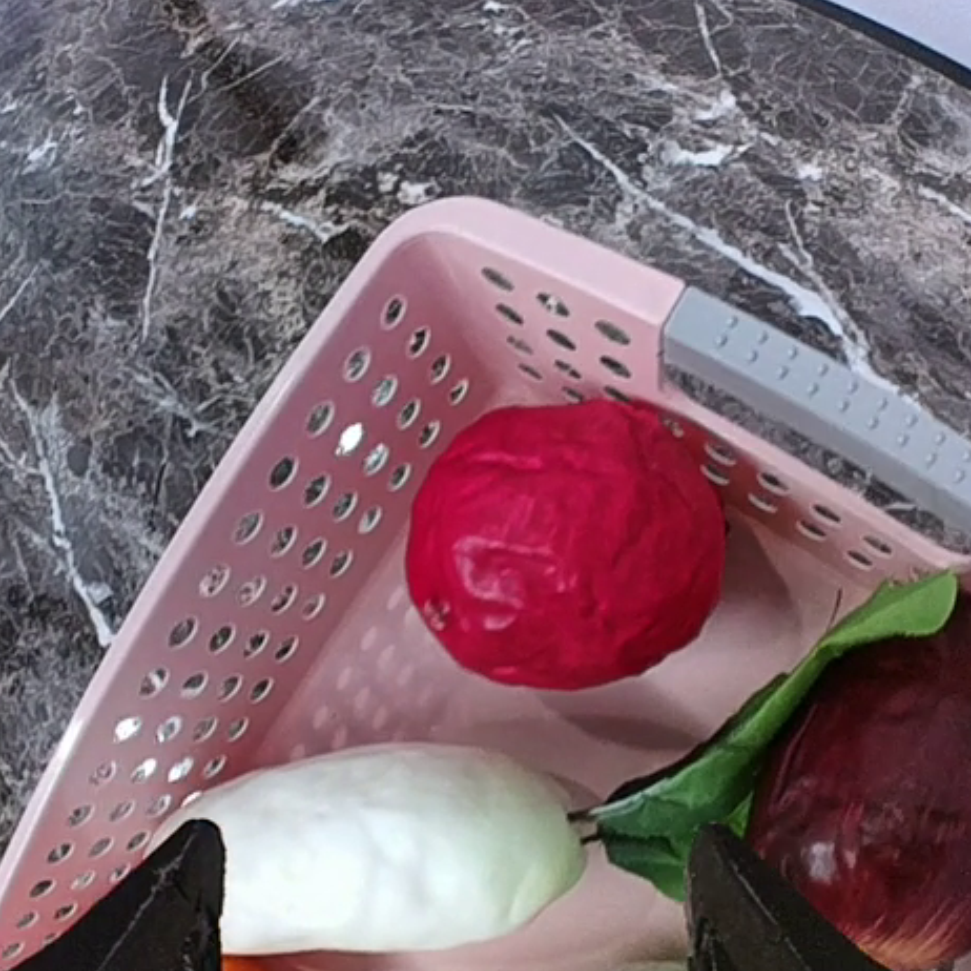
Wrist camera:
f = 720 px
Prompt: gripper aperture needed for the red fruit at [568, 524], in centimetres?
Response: roughly 6.8 centimetres

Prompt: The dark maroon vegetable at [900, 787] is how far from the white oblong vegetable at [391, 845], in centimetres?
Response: roughly 10.6 centimetres

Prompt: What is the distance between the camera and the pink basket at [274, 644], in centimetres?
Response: roughly 19.3 centimetres

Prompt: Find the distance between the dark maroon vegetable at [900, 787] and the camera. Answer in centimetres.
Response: roughly 10.9 centimetres

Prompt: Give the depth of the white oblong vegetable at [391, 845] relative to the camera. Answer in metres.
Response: roughly 0.146 metres

